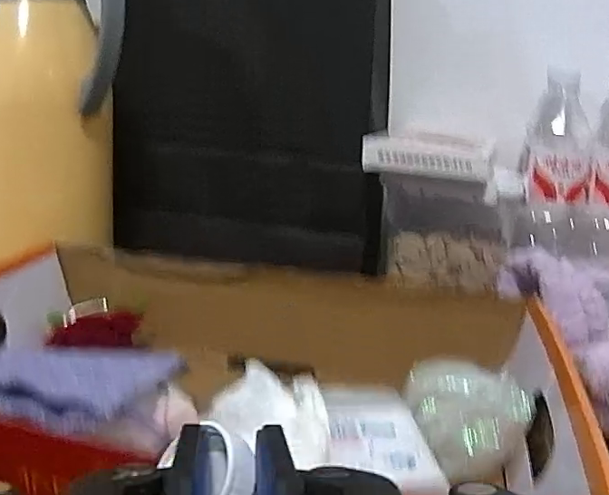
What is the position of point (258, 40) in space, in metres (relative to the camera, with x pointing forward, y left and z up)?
(0.569, 0.037, 0.180)

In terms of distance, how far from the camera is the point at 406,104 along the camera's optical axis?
0.656 m

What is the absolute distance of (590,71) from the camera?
60.1 centimetres

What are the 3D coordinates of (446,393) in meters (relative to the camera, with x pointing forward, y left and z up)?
(0.315, -0.069, -0.069)

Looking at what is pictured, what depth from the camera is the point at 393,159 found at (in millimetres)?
508

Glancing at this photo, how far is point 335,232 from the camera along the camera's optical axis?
22.66 inches

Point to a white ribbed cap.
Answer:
(226, 476)

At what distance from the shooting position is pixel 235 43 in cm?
57.7

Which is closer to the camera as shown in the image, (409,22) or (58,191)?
(58,191)

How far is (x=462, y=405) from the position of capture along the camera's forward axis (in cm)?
30.8

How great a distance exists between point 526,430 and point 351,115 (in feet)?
1.045

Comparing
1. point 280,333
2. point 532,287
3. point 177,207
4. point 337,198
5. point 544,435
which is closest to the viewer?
point 544,435

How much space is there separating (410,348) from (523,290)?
12.1 centimetres

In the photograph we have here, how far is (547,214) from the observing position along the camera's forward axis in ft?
1.942

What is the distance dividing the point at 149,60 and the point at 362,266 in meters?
0.274

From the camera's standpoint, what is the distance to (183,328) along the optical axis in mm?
452

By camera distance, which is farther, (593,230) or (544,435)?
(593,230)

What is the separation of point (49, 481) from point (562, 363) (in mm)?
237
